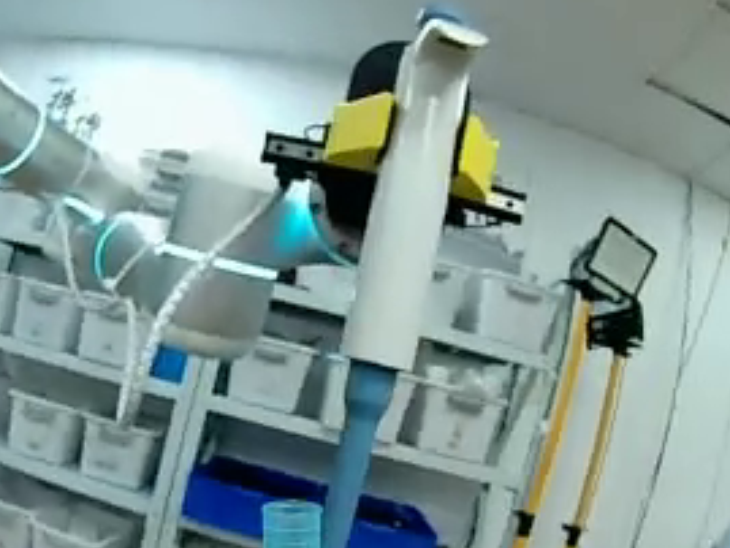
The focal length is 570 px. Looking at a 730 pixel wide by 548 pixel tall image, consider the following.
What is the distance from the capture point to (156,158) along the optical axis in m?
2.05

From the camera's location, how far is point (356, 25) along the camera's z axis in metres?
2.41

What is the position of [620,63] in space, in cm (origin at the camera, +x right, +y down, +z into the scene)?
(106.9, -92.1, 212.9)

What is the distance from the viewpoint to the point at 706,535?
2.28 metres

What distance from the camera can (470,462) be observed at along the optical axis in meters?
1.84

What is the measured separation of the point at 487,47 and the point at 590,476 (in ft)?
5.87

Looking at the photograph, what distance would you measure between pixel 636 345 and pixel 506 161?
3.600ft

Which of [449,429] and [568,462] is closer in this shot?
[449,429]

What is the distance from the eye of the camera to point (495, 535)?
2140 millimetres

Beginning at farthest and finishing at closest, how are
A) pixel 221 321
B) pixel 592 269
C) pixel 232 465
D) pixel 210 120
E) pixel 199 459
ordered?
pixel 210 120 > pixel 232 465 > pixel 199 459 > pixel 592 269 > pixel 221 321

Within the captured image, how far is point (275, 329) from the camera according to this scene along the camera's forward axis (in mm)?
2298

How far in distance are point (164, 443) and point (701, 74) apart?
101.91 inches

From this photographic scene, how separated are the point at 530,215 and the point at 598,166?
0.50m

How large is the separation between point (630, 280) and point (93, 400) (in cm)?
218.7

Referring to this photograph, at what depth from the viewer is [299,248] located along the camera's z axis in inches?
18.24

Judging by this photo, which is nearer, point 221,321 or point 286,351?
point 221,321

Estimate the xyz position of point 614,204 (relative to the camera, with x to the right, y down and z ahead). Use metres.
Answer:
(1.231, -0.386, 2.646)

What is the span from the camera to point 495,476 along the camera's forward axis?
1812 mm

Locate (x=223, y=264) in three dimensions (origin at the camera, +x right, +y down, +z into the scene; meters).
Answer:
(-0.106, -0.009, 0.427)

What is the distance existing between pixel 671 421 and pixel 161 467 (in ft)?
7.47

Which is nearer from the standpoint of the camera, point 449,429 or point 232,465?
point 449,429

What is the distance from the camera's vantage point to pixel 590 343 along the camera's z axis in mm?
2195

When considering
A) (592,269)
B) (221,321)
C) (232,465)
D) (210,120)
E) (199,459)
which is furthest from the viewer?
(210,120)
